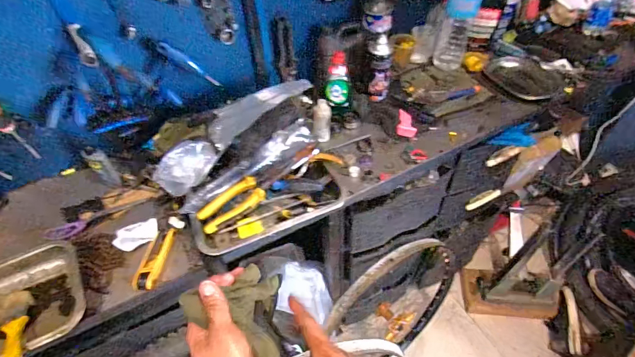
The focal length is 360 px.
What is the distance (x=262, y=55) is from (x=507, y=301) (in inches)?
50.15

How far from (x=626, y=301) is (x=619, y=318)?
0.245 ft

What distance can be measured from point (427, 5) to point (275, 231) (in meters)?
0.831

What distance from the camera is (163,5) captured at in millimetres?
729

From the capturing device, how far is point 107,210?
78.6 cm

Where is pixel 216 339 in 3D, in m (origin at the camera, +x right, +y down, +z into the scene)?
(-0.103, 0.164, 0.368)

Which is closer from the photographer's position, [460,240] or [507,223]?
[460,240]

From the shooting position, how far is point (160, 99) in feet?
2.680

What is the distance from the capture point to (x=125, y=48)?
0.748 m

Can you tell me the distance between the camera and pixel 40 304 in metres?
0.661

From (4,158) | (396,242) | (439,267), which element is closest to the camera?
(4,158)

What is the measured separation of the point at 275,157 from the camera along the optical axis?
700 millimetres

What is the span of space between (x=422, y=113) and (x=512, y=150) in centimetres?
29.7

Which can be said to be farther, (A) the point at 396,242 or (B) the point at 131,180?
(A) the point at 396,242

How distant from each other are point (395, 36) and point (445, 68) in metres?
0.183

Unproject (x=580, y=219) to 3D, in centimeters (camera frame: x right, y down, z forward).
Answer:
(111.4, 17.1, 150.5)

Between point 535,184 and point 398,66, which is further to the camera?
point 535,184

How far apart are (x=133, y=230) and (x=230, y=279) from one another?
388mm

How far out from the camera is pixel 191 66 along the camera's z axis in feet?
2.576

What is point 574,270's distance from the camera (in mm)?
1504

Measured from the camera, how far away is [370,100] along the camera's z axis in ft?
3.308

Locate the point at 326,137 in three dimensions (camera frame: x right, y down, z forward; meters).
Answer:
(0.023, -0.105, 0.915)

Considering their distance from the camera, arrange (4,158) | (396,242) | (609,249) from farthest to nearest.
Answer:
(609,249), (396,242), (4,158)
